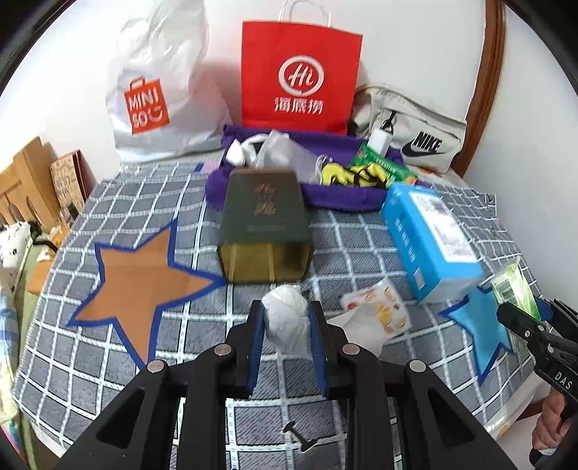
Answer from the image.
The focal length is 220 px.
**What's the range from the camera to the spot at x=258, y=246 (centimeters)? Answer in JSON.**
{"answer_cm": 17.5}

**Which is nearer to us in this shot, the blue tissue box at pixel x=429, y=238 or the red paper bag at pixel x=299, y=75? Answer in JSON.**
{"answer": "blue tissue box"}

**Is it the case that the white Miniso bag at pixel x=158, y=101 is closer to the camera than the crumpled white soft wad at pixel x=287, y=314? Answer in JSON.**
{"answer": false}

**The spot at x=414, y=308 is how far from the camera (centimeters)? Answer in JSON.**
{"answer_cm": 20.9}

